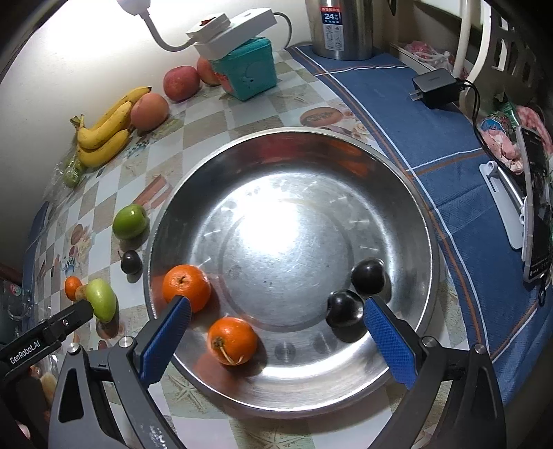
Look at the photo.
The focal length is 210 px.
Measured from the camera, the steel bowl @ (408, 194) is 0.136 metres away.
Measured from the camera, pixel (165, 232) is 0.175 metres away.
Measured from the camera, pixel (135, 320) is 0.179 metres away.
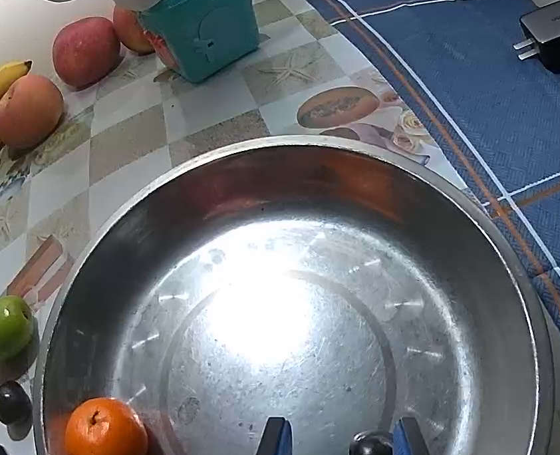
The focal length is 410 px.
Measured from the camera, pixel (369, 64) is 0.279 metres away.
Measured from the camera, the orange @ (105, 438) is 0.146 metres away.
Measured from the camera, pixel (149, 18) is 0.263 metres away.
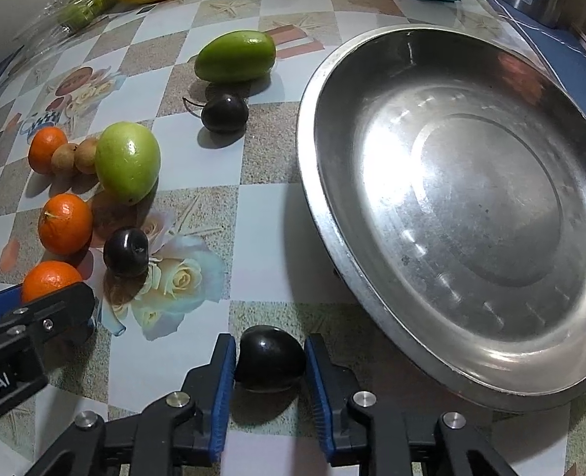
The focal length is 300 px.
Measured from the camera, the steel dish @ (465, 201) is 0.146 metres away.
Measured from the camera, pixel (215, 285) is 0.140 metres away.
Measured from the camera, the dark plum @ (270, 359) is 0.105 metres away.
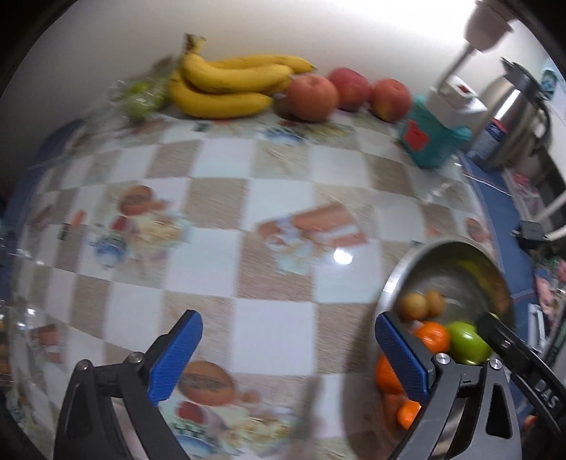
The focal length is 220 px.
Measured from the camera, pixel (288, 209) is 0.206 metres away.
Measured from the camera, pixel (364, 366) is 0.157 metres away.
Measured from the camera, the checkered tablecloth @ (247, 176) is 0.217 metres away.
